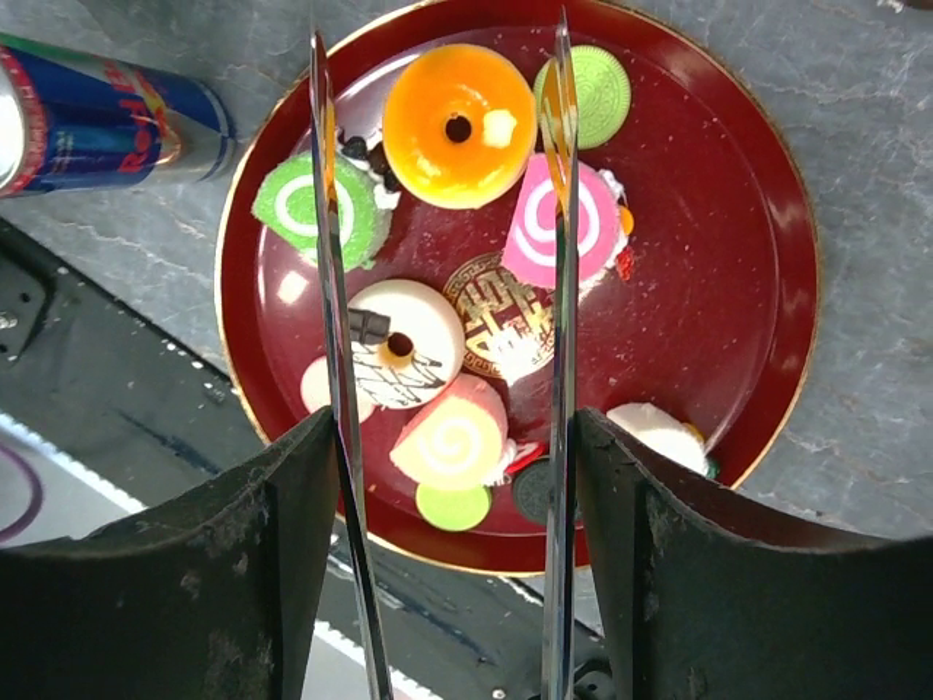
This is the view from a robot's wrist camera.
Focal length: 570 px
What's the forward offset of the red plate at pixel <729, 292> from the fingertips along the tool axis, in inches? 4.9in
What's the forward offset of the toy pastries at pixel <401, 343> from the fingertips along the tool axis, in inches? 4.7in
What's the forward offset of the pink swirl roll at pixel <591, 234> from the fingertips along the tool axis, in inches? 4.8in
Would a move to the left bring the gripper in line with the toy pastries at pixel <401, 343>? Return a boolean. true
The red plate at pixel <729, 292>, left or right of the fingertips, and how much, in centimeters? right 14.0cm
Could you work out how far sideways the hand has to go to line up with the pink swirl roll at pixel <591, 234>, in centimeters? right 6.1cm
